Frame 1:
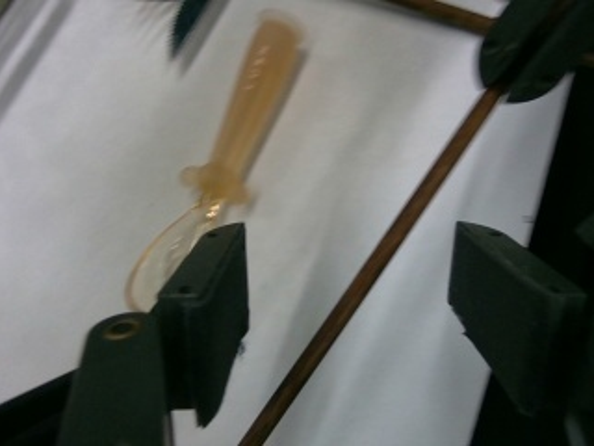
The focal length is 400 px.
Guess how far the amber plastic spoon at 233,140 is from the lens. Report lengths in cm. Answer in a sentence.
The depth of the amber plastic spoon at 233,140 is 15.7 centimeters.

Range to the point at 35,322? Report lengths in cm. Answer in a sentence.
Along the camera's viewing axis, the point at 35,322 is 15.5 centimeters out.

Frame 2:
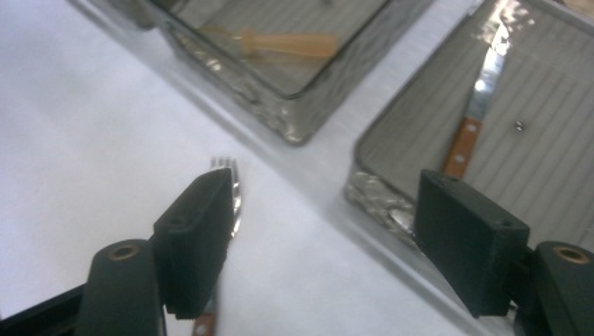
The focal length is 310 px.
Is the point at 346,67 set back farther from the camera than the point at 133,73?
No

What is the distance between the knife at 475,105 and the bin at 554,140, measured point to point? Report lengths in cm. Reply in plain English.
Straight-line distance, the knife at 475,105 to the bin at 554,140: 6.2 centimeters.

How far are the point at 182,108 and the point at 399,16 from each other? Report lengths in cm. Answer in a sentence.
From the point at 182,108 to the point at 399,16 it is 18.4 centimeters.

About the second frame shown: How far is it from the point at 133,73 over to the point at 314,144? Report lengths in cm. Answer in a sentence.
As the crow flies, the point at 133,73 to the point at 314,144 is 17.4 centimeters.

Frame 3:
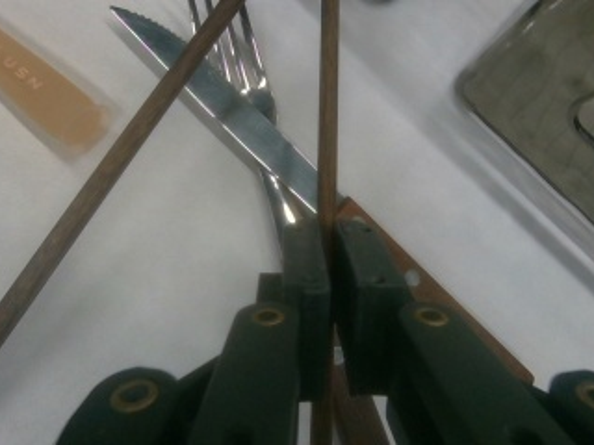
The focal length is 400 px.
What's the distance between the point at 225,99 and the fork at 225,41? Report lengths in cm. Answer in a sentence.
The vector from the point at 225,99 to the fork at 225,41 has a length of 2.6 centimeters.

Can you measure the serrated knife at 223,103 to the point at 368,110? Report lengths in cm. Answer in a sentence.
distance from the serrated knife at 223,103 to the point at 368,110 is roughly 5.8 centimeters

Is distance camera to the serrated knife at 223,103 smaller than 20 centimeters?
Yes

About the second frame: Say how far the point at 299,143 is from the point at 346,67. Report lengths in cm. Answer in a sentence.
In the real scene, the point at 299,143 and the point at 346,67 are separated by 6.6 centimeters, point to point.

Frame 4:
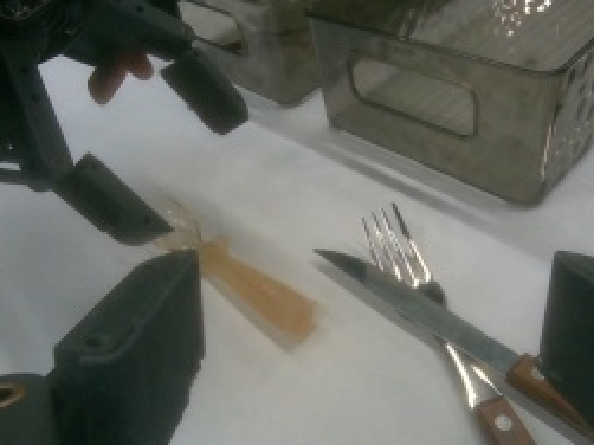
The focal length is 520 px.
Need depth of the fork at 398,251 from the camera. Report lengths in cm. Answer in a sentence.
As far as I can tell, the fork at 398,251 is 25.4 centimeters from the camera.

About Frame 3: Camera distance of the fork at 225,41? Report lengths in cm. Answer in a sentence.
As far as I can tell, the fork at 225,41 is 15.7 centimeters from the camera.

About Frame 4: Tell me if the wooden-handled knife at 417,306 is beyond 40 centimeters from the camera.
No

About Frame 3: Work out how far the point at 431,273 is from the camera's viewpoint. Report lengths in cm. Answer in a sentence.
From where the picture was taken, the point at 431,273 is about 15.9 centimeters away.

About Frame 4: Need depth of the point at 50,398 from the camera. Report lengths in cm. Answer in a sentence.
The camera sees the point at 50,398 at a depth of 6.3 centimeters.

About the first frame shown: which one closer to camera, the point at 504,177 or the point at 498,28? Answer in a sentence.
Between the point at 504,177 and the point at 498,28, the one closer to the camera is the point at 498,28.

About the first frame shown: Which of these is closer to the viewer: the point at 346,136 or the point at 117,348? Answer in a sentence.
Weighing the point at 346,136 against the point at 117,348 for camera distance, the nearer is the point at 117,348.

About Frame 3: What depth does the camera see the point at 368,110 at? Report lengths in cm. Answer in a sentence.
The distance from the camera to the point at 368,110 is 16.5 centimeters.

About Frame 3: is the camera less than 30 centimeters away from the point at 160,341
Yes

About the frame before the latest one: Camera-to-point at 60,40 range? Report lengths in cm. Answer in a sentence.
Measured from the camera, the point at 60,40 is 14.5 centimeters away.

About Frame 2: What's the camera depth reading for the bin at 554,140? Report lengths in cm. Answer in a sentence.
The bin at 554,140 is at a depth of 23.0 centimeters.

